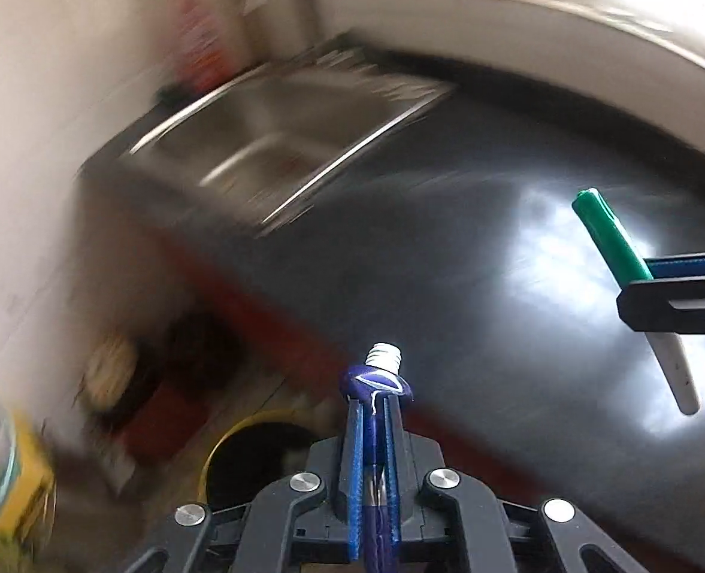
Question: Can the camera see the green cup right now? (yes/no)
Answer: no

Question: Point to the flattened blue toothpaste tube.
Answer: [381, 379]

